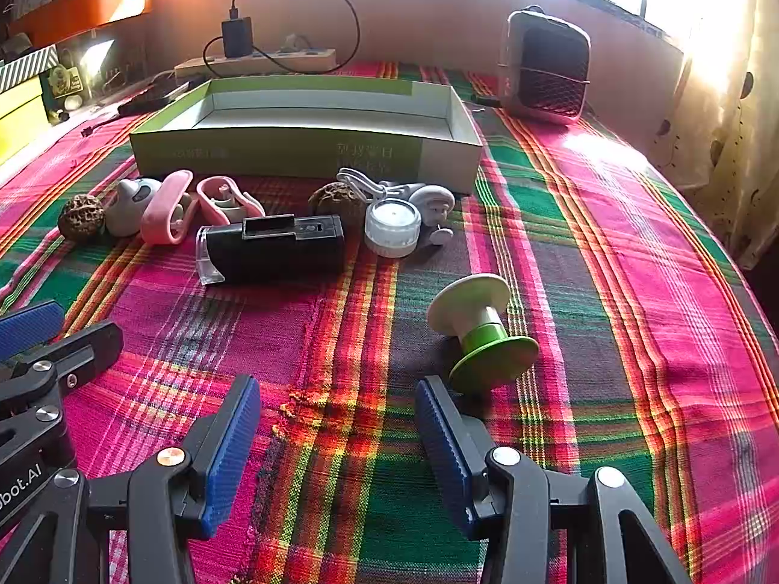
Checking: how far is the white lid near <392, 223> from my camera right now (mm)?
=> 171 millimetres
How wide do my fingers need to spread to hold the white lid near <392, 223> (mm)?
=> 26 millimetres
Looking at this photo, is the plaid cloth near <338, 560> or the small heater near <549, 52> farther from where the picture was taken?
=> the small heater
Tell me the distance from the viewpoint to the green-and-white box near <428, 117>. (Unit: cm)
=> 31.8 centimetres
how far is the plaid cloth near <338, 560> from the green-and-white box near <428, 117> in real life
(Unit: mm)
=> 348 millimetres
